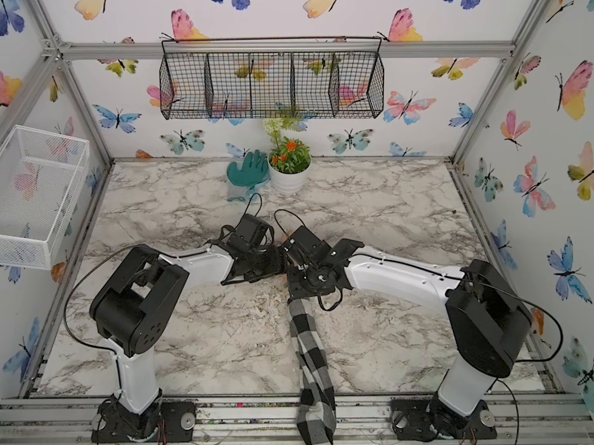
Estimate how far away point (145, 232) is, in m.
1.06
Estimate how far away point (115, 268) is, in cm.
98.3
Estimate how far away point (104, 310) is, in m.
0.51
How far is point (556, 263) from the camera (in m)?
0.85
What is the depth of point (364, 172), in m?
1.20
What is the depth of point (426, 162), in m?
1.24
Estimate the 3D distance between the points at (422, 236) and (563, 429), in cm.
49.2
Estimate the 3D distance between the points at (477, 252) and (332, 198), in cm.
42.2
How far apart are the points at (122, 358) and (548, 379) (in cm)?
91.1
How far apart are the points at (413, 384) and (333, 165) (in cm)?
66.9
